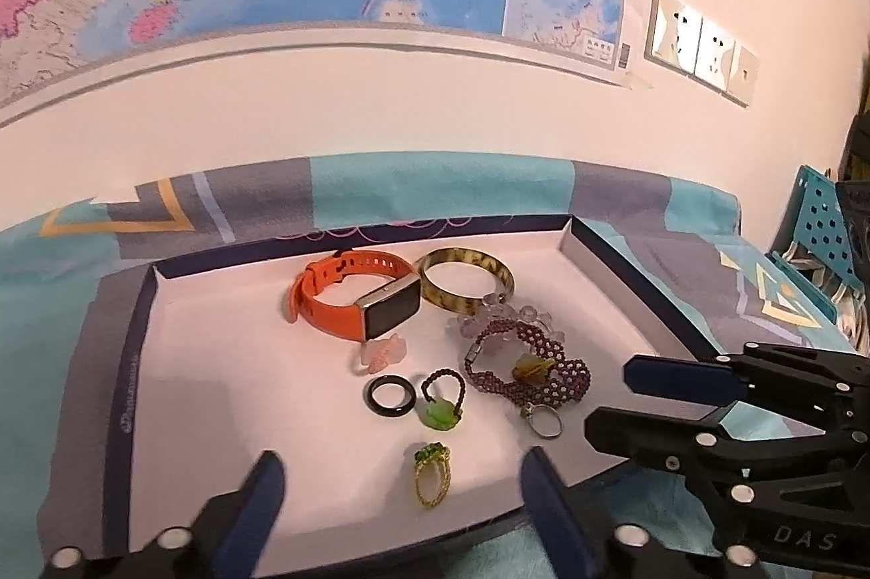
1. For my lab report, what is the width of the orange smartwatch at (388, 306)? [cm]
7.0
2. Distance of the orange smartwatch at (388, 306) from the lens? [cm]
20.7
